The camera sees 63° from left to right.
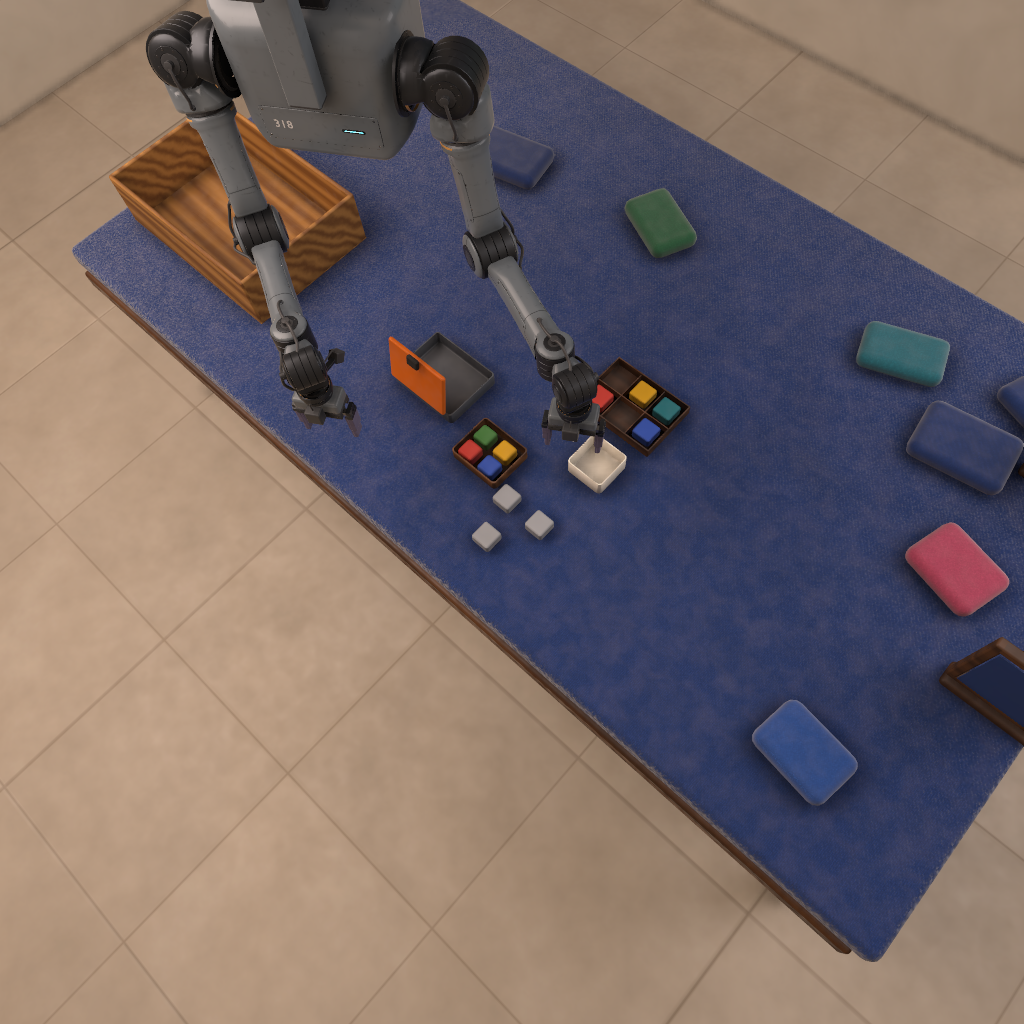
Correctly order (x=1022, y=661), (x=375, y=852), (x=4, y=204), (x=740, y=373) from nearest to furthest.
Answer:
(x=1022, y=661) < (x=740, y=373) < (x=375, y=852) < (x=4, y=204)

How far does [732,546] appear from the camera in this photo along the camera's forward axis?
1855mm

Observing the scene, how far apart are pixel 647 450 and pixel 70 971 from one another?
6.807ft

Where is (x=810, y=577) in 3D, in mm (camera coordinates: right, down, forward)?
(651, 143, 1816)

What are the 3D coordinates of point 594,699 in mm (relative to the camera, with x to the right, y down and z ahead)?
(172, 390, 1734)

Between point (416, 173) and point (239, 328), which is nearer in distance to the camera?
point (239, 328)

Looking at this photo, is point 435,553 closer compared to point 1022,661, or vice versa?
point 1022,661

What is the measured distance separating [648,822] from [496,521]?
103.2cm

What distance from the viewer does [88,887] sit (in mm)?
2339

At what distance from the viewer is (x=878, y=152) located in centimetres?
329.6

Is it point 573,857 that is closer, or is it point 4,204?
point 573,857

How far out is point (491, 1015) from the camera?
215.9 centimetres

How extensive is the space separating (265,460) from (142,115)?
6.123ft

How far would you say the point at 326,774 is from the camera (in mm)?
2431

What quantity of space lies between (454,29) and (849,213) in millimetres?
1618

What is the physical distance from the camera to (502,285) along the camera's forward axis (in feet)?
5.300

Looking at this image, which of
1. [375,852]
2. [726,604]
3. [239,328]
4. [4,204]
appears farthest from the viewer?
[4,204]

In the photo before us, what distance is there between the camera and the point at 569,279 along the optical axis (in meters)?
2.184

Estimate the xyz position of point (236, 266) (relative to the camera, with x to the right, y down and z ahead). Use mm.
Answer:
(-747, -665, 2257)

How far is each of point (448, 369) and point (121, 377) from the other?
1.601 metres

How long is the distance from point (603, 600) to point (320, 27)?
1.197 m

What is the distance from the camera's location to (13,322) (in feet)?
10.438

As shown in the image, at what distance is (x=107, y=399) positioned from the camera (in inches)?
118.61
